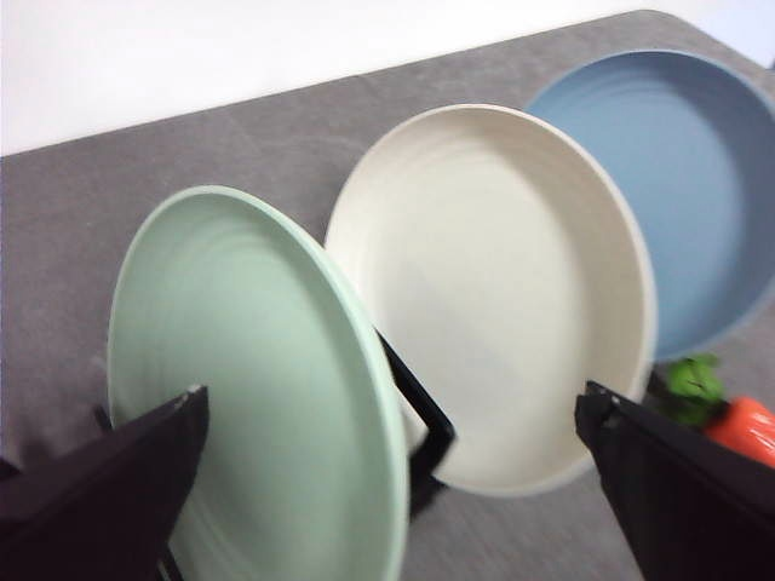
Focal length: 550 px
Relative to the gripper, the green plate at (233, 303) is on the left.
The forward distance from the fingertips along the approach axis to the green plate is 115 millimetres.
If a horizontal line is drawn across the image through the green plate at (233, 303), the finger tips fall below it.
